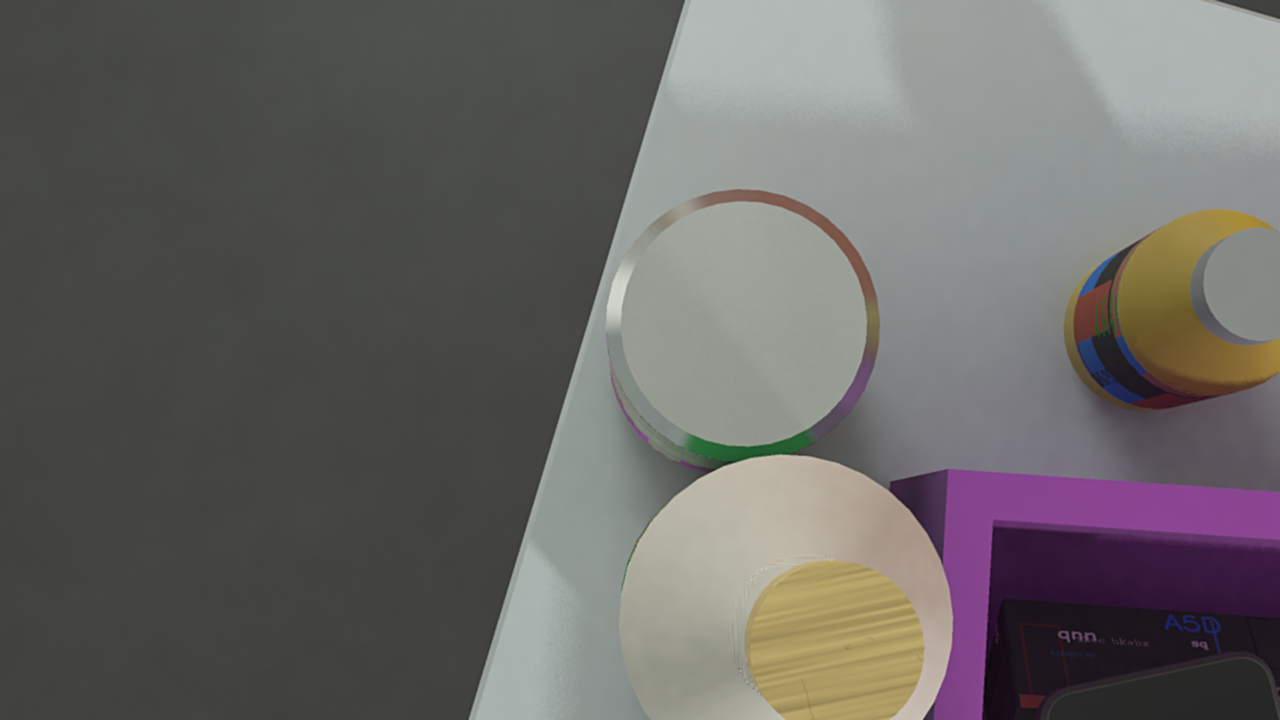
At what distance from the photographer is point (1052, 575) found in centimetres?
65.0

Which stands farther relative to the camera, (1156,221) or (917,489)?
(1156,221)

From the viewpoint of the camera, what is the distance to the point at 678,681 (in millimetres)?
442

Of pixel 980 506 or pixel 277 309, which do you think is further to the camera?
pixel 277 309

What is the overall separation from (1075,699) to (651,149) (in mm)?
221

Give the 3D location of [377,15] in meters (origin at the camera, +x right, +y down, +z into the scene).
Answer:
(-0.167, -0.219, 1.303)

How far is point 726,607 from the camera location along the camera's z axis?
0.418 meters

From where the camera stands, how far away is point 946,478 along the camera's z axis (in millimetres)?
538

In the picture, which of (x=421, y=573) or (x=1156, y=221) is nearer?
(x=1156, y=221)

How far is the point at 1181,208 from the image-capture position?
664mm

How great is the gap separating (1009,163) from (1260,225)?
11.0cm

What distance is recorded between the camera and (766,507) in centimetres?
44.2

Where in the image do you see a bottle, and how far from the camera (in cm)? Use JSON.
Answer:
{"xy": [778, 620], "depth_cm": 35.2}

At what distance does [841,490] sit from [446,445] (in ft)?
2.762

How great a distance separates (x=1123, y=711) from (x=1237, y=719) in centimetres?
3.3

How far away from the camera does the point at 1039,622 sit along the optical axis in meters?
0.616

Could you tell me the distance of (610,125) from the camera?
1.298m

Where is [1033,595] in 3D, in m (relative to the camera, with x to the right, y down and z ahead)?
(0.125, 0.075, 0.650)
